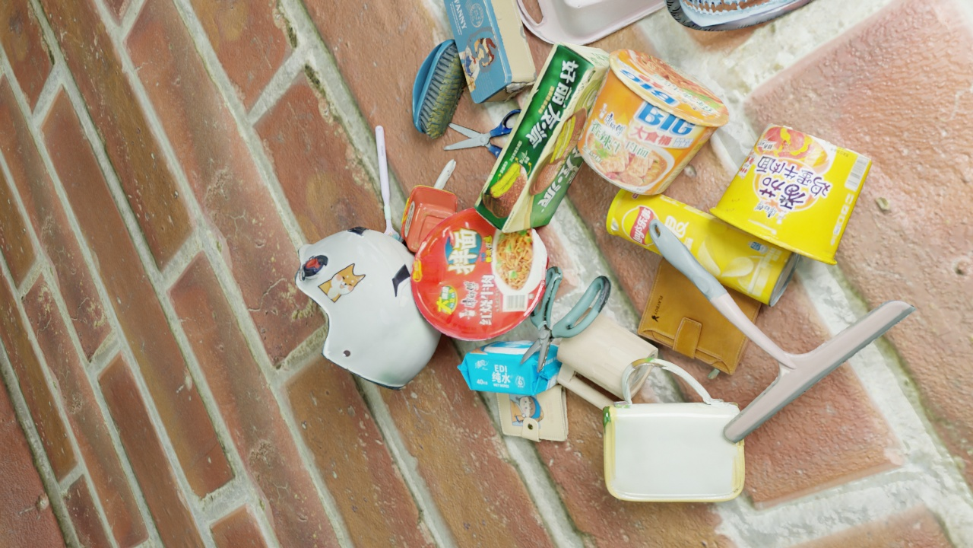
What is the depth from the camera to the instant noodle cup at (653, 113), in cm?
80.2
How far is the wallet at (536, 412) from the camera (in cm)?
103.0
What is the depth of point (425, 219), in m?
1.00
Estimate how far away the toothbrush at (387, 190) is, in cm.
113.6
